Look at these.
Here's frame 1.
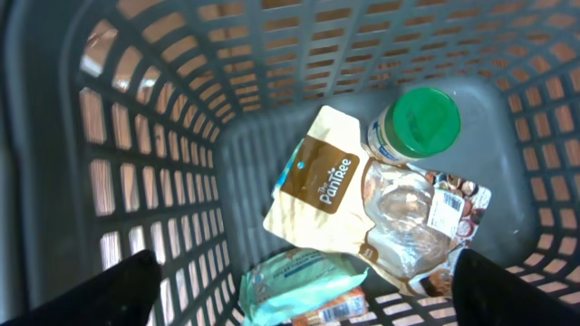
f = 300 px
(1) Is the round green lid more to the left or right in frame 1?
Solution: Right.
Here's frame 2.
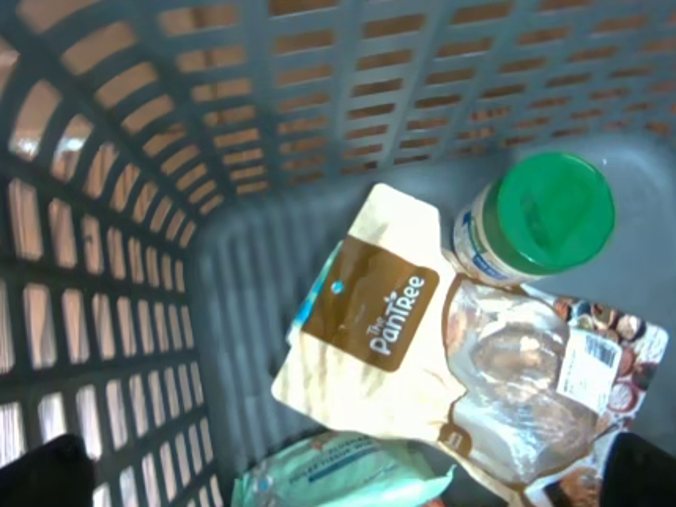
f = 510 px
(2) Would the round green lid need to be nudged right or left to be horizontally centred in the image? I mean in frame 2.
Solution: Left.
